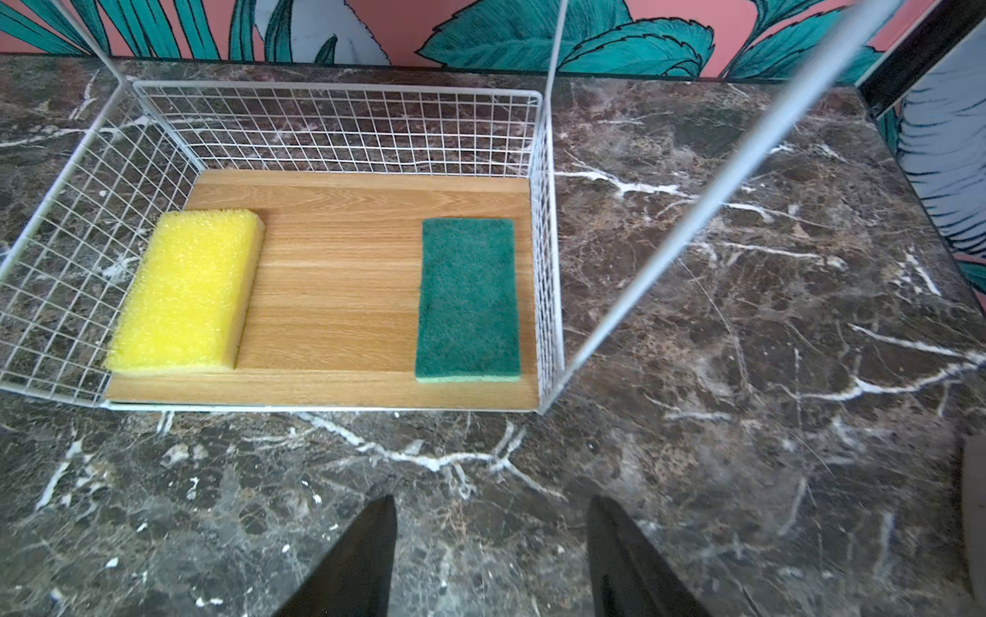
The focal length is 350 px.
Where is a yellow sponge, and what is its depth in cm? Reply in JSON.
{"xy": [186, 290], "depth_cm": 24.0}
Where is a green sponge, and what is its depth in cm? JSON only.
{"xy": [469, 298], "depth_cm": 24.2}
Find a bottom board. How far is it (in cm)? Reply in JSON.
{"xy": [340, 256], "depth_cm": 27.7}
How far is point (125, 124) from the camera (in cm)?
34.2
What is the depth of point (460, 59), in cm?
41.4
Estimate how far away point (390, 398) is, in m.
0.235
